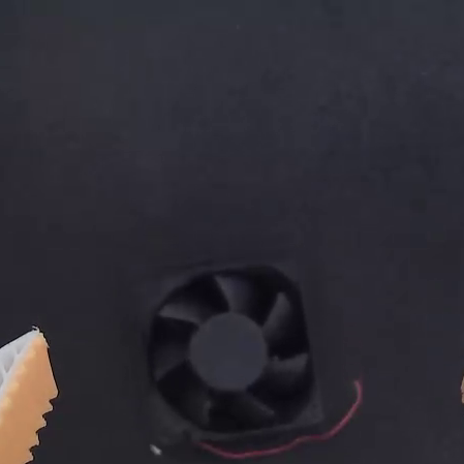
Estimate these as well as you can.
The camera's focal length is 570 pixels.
Find the true width of the dark fan. (Unit: cm)
8.9cm.
